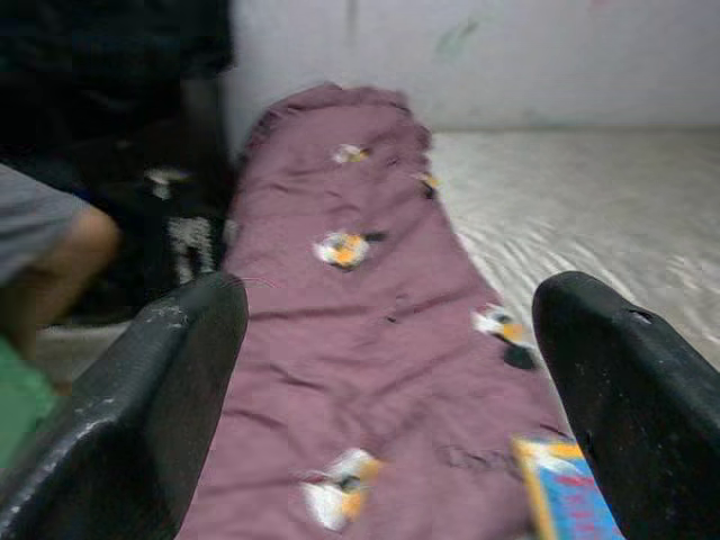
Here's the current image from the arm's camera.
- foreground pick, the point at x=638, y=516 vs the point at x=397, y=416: point at x=638, y=516
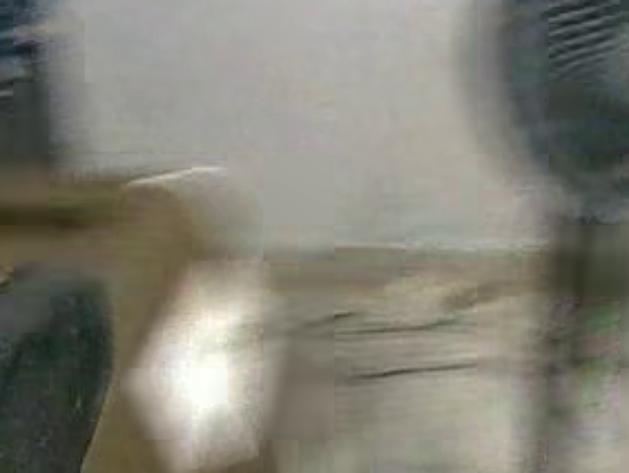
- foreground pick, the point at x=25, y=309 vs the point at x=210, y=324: point at x=25, y=309
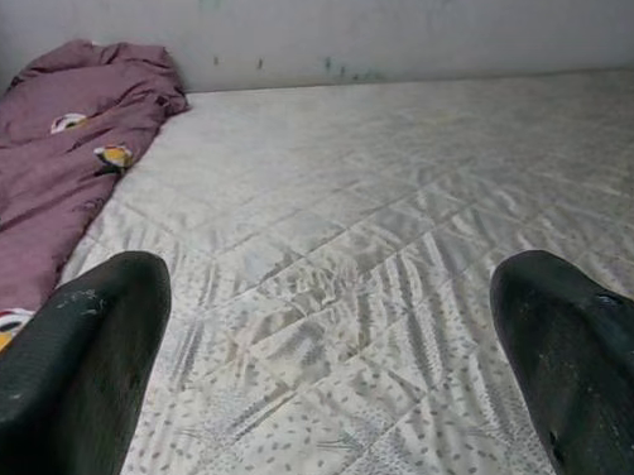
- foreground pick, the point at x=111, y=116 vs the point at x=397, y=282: point at x=397, y=282
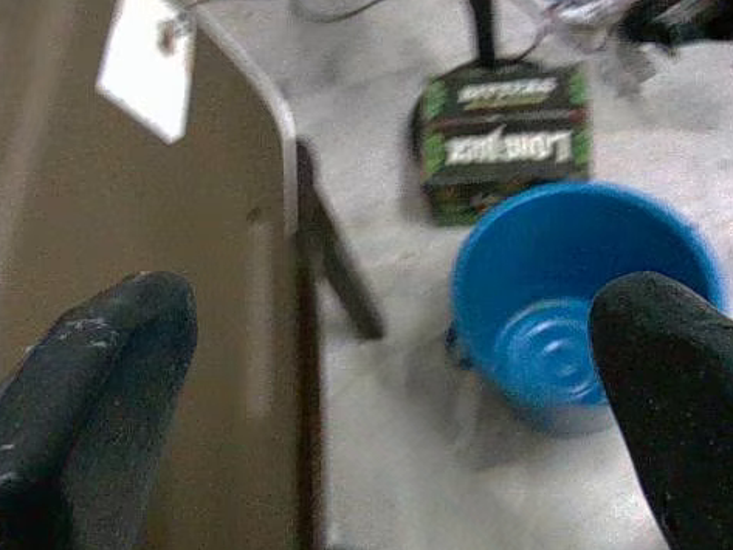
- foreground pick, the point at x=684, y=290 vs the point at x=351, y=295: point at x=684, y=290
